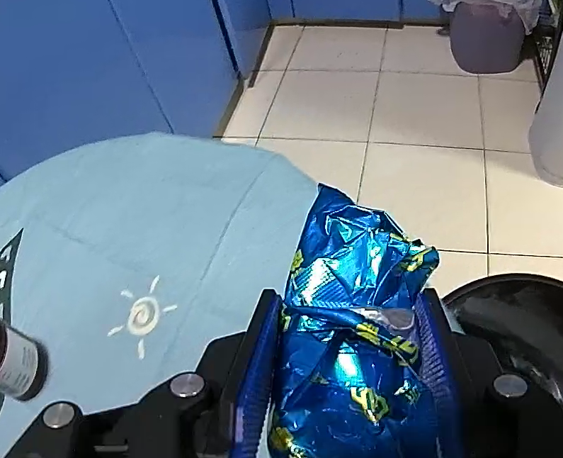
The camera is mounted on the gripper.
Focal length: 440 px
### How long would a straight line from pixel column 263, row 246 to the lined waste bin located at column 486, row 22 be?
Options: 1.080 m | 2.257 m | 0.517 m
1.080 m

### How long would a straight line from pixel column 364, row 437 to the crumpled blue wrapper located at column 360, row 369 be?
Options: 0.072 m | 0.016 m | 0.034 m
0.016 m

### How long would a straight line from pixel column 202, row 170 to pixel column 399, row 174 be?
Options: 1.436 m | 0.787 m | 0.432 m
0.787 m

